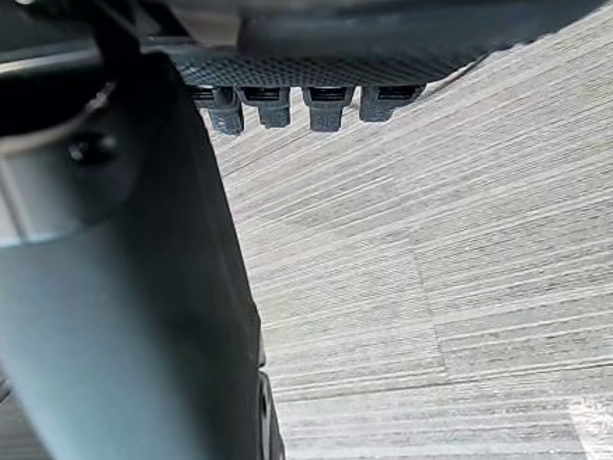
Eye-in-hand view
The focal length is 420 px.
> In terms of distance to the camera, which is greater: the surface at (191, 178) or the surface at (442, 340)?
surface at (442, 340)
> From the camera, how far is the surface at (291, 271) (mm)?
851
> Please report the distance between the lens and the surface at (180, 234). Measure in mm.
56
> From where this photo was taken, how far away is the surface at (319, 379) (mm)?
789
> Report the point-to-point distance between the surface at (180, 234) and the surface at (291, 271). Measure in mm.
799
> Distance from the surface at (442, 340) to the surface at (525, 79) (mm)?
418
